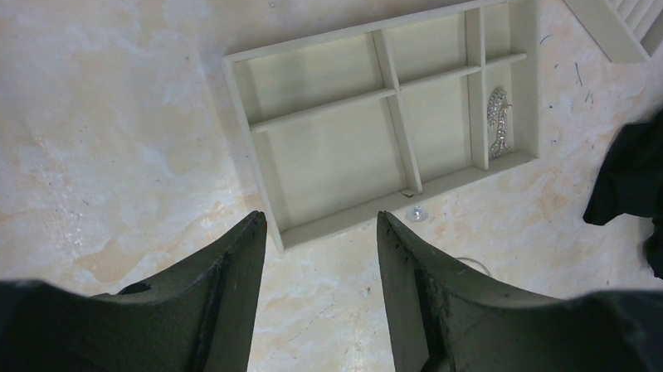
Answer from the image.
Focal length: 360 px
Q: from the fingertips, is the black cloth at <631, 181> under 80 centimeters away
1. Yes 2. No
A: 1
